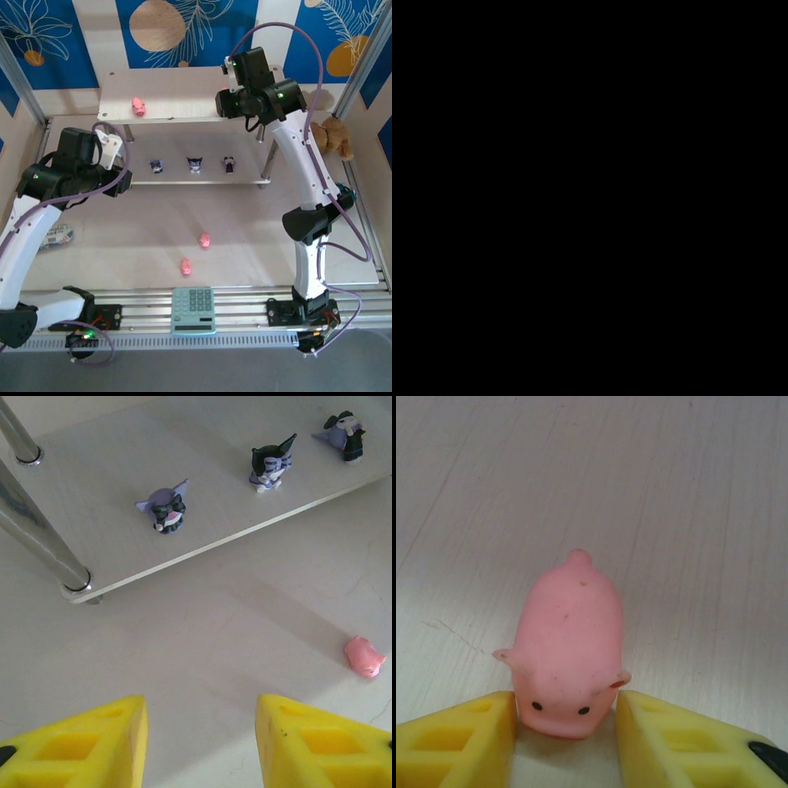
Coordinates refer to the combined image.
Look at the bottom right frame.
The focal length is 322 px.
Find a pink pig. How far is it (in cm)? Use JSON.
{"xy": [568, 641], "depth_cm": 7.4}
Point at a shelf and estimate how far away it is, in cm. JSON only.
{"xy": [424, 493], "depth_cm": 13.1}
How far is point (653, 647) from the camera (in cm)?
10.4
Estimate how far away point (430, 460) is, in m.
0.137
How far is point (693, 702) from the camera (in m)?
0.097
